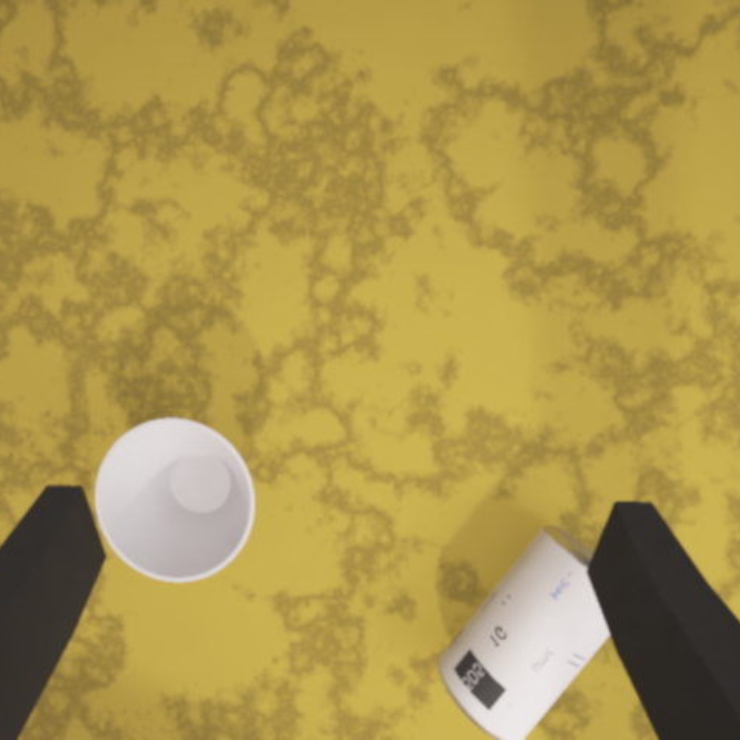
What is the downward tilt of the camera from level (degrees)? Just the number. 86
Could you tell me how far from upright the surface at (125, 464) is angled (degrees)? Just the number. 29
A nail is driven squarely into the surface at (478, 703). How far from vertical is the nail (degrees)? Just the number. 22
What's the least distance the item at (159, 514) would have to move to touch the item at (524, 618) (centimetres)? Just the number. 15.0
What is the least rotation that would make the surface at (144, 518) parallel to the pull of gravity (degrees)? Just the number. 29
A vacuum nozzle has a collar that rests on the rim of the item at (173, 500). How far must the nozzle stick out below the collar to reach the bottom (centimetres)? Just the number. 5.0
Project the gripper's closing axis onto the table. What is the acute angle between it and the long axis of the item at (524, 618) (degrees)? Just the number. 56
